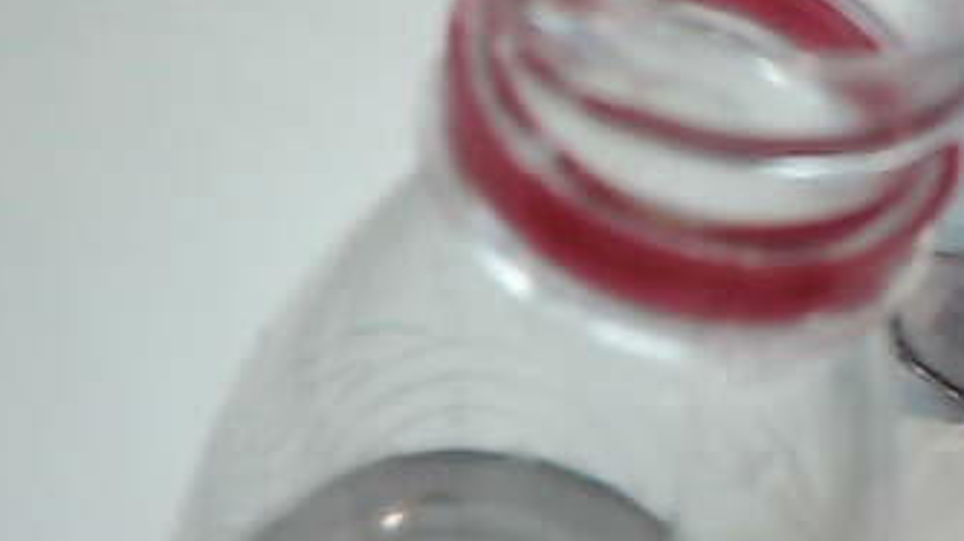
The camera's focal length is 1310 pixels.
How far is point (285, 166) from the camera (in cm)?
36.6
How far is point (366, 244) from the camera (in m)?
0.351
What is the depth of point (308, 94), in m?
0.389
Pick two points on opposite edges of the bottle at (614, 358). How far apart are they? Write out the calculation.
True size ≈ 15.7 cm
Edges: (298, 297), (890, 412)
Size in pixels = sqrt((890 - 298)^2 + (412 - 297)^2) = 603 px
